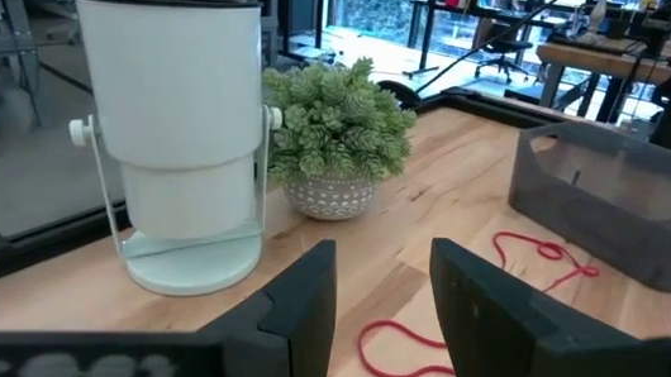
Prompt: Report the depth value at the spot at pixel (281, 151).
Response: 33.9 centimetres

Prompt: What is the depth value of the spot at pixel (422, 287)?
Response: 32.3 centimetres

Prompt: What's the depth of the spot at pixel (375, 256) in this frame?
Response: 35.5 centimetres

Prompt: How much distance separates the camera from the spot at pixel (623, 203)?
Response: 45.9 centimetres

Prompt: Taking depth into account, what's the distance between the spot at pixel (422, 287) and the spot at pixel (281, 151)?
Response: 15.8 centimetres

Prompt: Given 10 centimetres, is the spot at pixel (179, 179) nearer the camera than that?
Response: No

